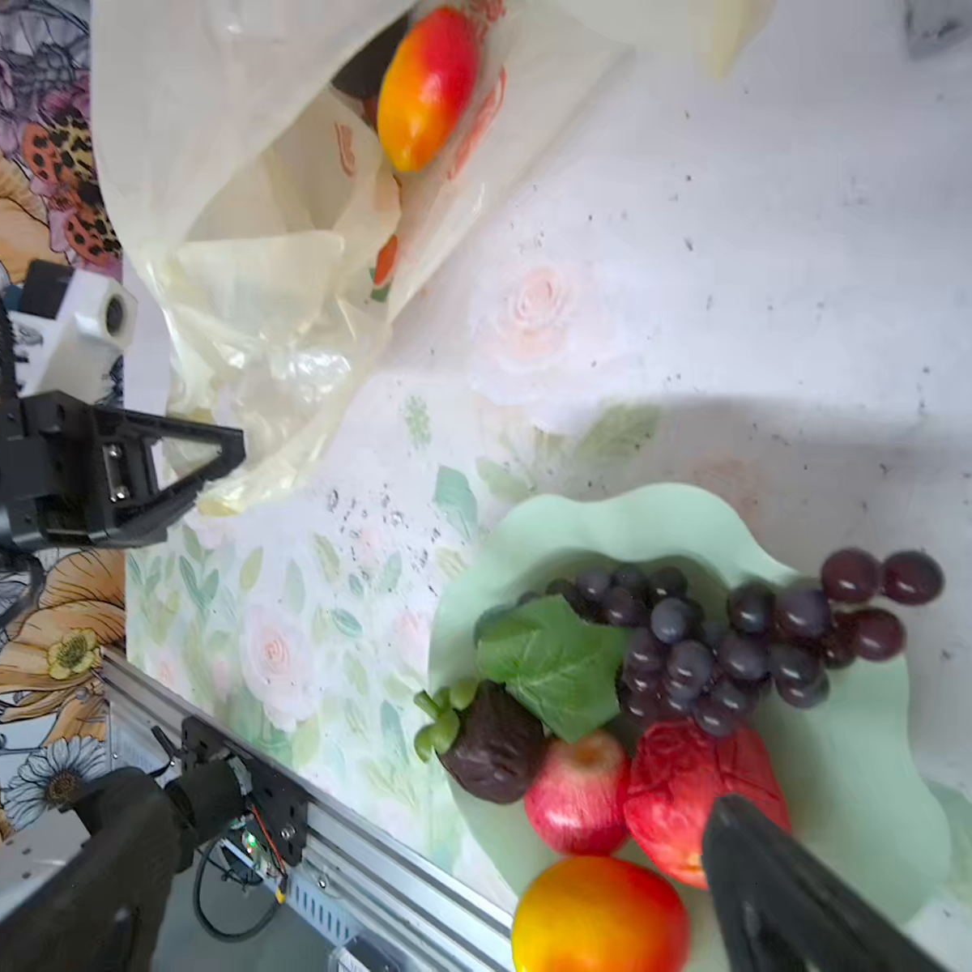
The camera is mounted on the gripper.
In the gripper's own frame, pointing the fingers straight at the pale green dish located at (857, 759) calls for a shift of 163 mm to the right and 84 mm down.
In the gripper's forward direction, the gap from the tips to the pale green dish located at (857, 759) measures 84 mm.
